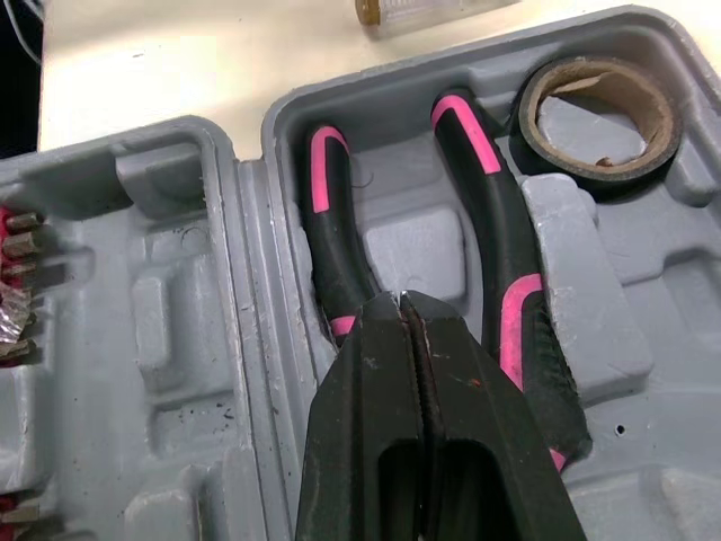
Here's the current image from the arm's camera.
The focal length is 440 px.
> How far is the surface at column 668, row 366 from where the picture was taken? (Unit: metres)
0.090 m
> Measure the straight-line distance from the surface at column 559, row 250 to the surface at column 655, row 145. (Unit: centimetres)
3.8 cm
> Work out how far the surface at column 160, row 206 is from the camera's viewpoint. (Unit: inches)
4.6 in
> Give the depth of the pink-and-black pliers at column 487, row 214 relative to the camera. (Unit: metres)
0.108 m
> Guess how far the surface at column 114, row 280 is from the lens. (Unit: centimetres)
11.4 cm
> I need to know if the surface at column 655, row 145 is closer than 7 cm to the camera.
no
